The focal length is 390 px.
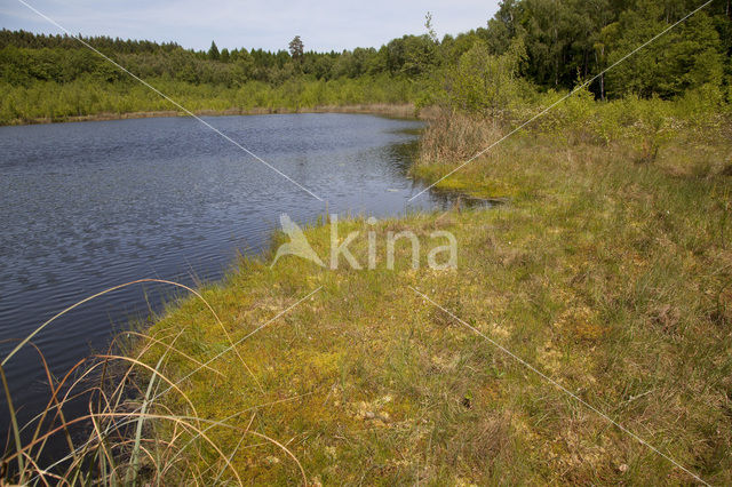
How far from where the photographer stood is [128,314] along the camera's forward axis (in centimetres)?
650

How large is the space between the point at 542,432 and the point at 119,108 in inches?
2522

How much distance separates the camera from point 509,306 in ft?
17.7

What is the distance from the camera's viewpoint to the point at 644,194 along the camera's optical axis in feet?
30.1

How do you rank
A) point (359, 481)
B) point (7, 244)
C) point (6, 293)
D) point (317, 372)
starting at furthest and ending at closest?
point (7, 244)
point (6, 293)
point (317, 372)
point (359, 481)

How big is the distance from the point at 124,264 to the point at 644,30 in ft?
133

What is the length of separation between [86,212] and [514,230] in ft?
41.2

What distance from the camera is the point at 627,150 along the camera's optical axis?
1348 cm

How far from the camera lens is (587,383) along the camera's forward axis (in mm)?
3986

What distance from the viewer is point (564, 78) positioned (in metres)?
49.0

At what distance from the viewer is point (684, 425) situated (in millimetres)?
3424

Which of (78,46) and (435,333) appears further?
(78,46)

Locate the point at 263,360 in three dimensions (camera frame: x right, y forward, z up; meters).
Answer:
(-1.22, 4.61, -1.40)

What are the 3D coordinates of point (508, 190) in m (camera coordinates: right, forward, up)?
(4.64, 12.55, 1.73)

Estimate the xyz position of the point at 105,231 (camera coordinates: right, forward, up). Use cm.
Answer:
(-703, 1041, 32)

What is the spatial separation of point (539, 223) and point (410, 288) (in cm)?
402

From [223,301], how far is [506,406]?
4.43 m

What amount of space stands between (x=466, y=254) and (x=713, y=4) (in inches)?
1469

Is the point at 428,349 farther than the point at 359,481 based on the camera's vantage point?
Yes

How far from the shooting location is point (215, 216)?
38.3ft

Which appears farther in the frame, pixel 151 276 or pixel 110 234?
pixel 110 234

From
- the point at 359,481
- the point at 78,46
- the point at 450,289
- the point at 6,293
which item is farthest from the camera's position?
the point at 78,46

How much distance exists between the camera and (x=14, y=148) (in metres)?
25.1
